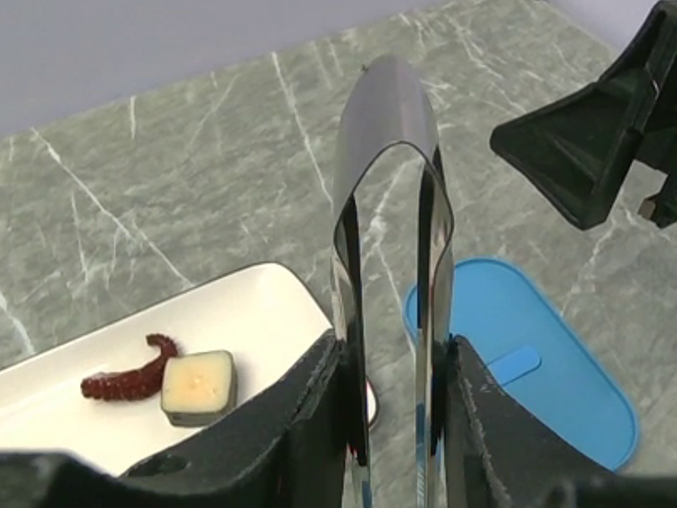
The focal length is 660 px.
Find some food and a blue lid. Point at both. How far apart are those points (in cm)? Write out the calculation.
Food: pixel (124, 386), depth ~ 40.5 cm
Blue lid: pixel (535, 356), depth ~ 45.7 cm
Difference across the image ~ 26.3 cm
Depth difference = 45.7 - 40.5 = 5.2 cm
Straight-line distance = sqrt(difference across the image**2 + depth difference**2) = sqrt(26.3**2 + 5.2**2) = 26.8 cm
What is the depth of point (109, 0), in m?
0.568
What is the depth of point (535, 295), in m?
0.490
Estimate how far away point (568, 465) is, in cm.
7.6
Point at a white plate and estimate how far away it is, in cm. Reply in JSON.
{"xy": [255, 314], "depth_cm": 45.4}
